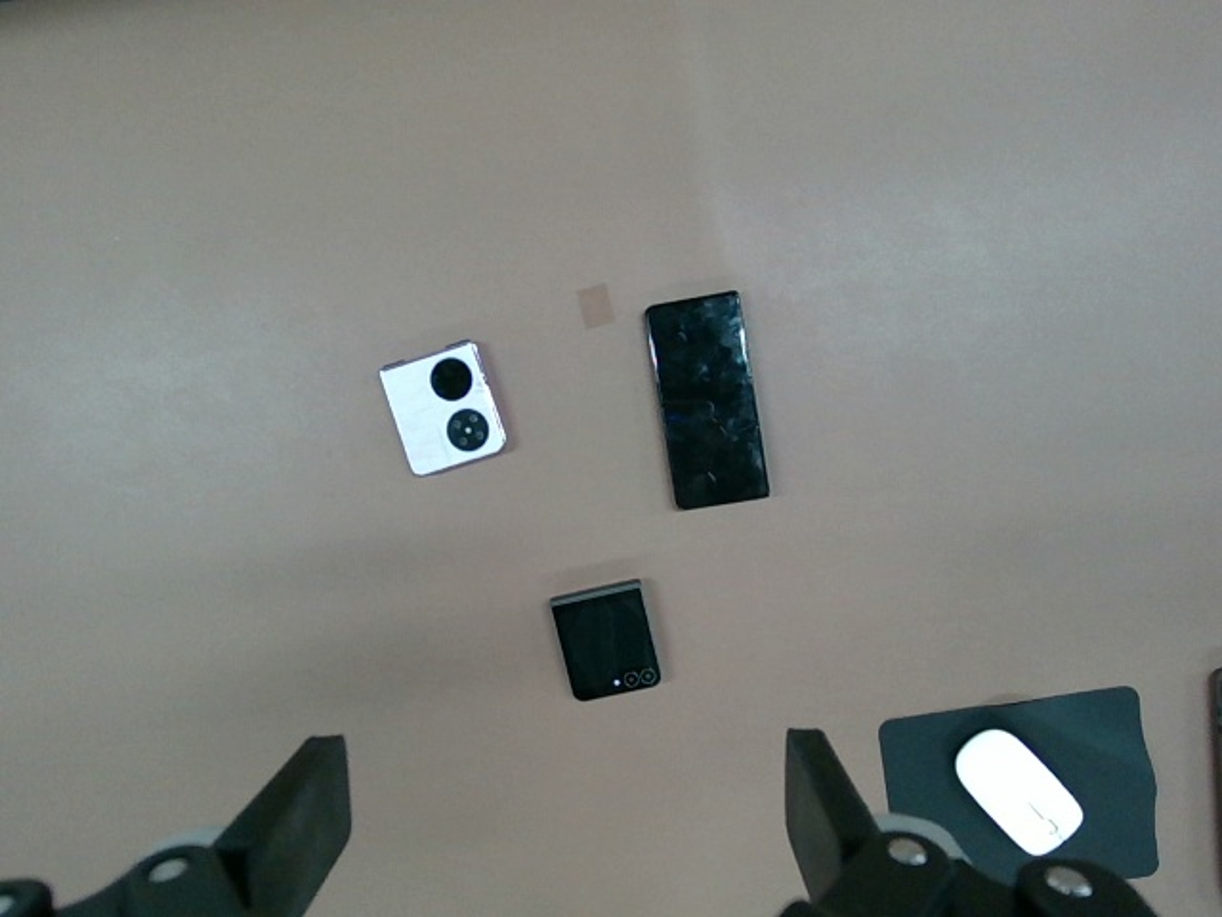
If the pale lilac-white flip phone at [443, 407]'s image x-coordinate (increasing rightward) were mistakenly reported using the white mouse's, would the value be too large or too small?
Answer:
Too large
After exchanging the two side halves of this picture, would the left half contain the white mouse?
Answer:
Yes
